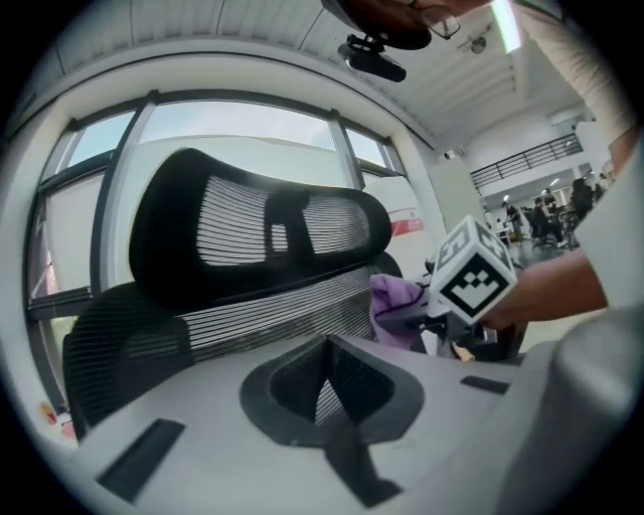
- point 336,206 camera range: 0.27 m
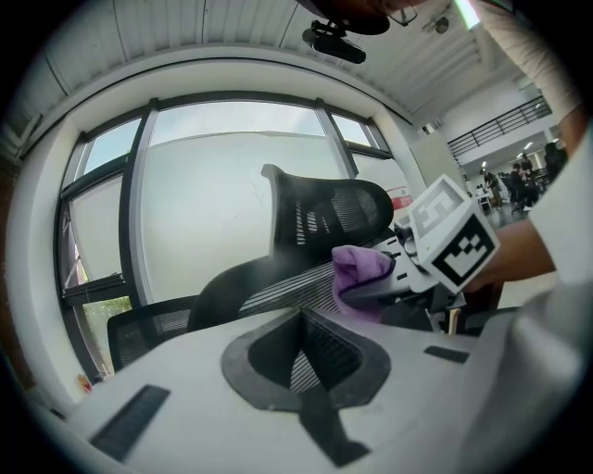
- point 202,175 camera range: 0.77 m
